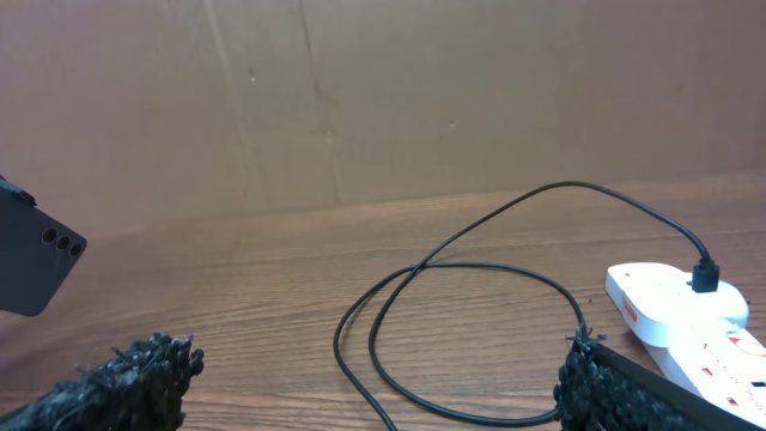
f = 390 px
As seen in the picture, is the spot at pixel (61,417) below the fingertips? Yes.
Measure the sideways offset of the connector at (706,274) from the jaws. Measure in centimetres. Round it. 22 centimetres right.
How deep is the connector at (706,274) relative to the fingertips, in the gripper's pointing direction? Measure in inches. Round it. ~6 inches.
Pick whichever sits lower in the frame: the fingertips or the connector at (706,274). The fingertips.
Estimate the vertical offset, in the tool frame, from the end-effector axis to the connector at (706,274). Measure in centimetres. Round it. 8 centimetres down.
